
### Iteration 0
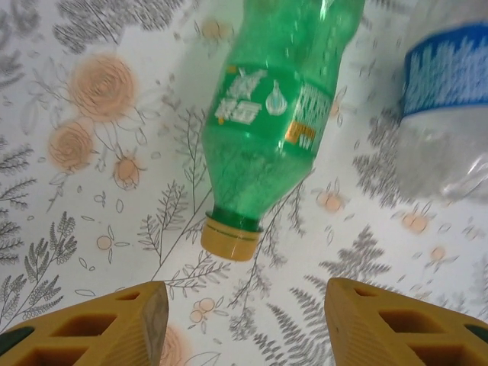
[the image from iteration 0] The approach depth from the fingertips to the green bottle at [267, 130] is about 60mm.
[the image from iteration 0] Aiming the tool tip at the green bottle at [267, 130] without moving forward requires 9mm right and 36mm up.

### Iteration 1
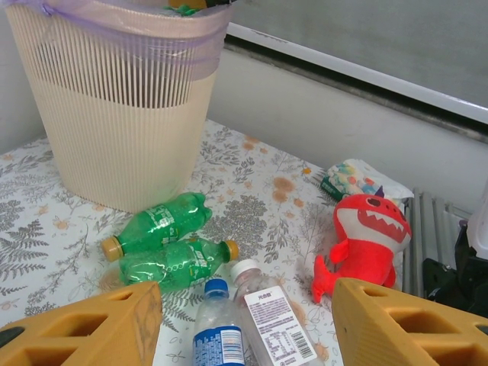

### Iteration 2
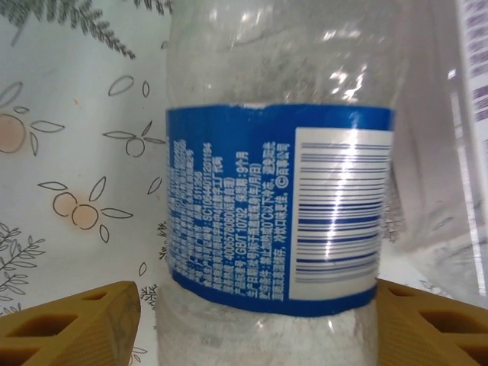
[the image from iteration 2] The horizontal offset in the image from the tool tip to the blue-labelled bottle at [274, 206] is 5mm right.

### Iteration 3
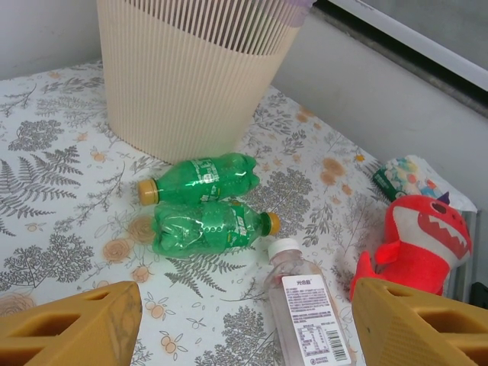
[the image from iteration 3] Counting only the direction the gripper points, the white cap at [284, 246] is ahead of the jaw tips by 223mm.
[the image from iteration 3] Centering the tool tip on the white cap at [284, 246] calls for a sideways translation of 48mm right.
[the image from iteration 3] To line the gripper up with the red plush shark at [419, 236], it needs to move 235mm right.
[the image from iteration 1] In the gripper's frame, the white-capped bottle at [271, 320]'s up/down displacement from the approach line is 225mm down.
